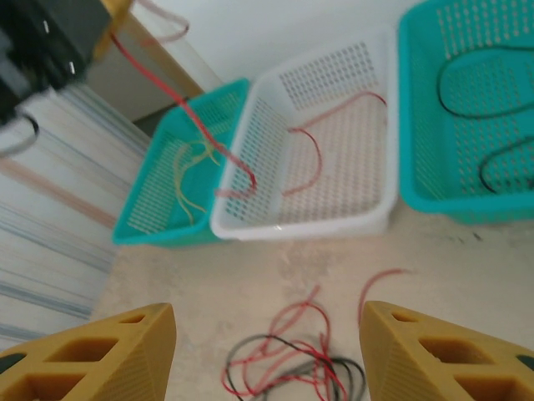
find the forward offset of the white basket located at (351, 200) from the fingertips along the gripper's axis
366 millimetres.

I need to center on the white basket located at (351, 200). Shift left or right?
Right, I think.

